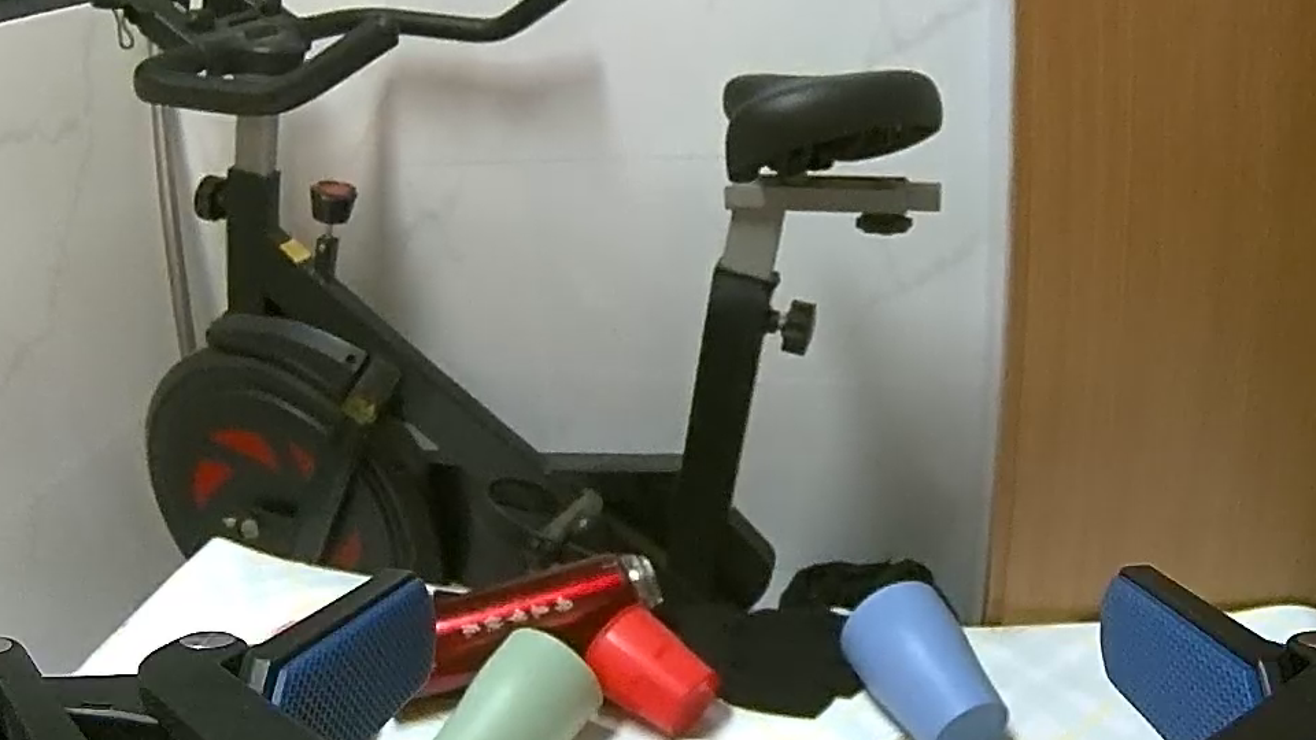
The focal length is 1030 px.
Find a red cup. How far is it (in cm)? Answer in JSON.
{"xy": [653, 663], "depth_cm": 58.1}
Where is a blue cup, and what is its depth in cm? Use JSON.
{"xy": [927, 674], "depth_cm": 57.0}
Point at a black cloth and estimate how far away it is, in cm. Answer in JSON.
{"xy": [803, 640], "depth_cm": 65.5}
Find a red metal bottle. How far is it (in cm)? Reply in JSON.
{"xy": [543, 606], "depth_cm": 62.3}
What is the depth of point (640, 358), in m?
1.338
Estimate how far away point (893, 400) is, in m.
1.329
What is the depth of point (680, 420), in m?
1.357
